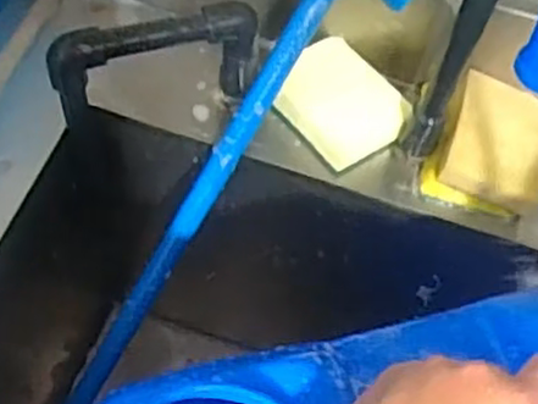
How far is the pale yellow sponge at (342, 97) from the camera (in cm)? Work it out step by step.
Edges: (300, 55), (390, 145)
Real span ≈ 10.0 cm
Span in the image = √((390 - 300)² + (145 - 55)²) = 127 px
Focal length ≈ 820 px
Distance from the camera = focal length · real span / span in the image = 820 · 10.0 / 127 = 64.6 cm
